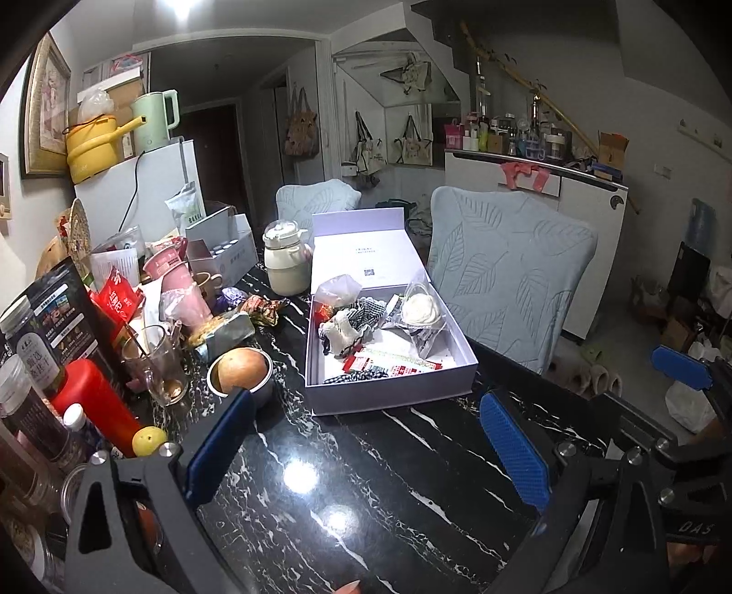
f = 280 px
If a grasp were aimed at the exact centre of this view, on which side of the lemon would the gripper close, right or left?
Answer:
right
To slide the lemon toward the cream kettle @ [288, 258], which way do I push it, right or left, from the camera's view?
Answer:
right
